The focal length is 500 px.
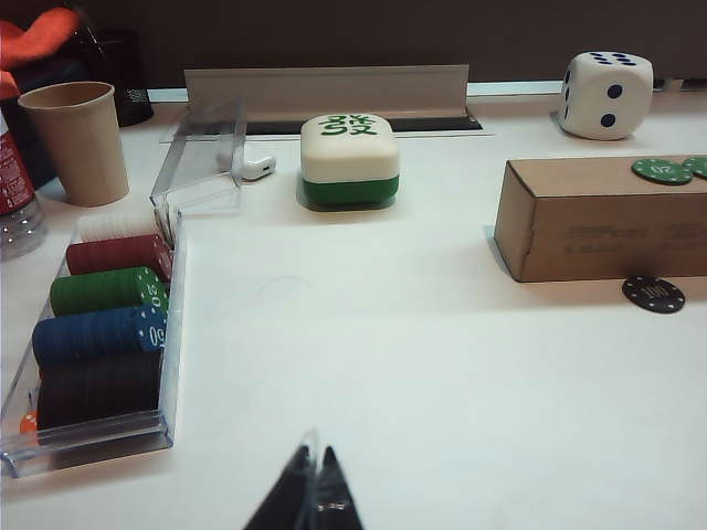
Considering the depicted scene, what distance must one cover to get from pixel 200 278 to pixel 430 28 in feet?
1.58

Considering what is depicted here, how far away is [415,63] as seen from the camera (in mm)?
683

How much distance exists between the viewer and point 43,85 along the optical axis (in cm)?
46.4

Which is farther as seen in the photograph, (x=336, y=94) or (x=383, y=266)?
(x=336, y=94)

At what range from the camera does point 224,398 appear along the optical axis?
273mm

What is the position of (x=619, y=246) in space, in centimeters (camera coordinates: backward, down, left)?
(-34.4, -1.3, -17.5)

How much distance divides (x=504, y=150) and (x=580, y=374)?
332mm

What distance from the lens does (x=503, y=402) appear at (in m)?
0.27

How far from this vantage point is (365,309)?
1.094 ft

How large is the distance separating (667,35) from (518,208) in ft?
1.73

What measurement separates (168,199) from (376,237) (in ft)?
0.65

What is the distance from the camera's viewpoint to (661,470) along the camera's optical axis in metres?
0.24

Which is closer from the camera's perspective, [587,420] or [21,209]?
[587,420]

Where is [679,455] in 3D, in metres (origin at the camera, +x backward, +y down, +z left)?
(-0.242, 0.091, -0.153)

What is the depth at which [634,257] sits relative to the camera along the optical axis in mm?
350

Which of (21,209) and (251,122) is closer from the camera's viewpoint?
(21,209)

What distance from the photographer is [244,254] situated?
0.39m

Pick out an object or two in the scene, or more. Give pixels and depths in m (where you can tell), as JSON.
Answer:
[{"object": "box", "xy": [602, 220], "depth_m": 0.332}, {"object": "clear chip tray", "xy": [170, 364]}, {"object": "white-and-green case", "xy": [349, 161], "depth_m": 0.416}, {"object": "paper cup", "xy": [74, 142], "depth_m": 0.417}]
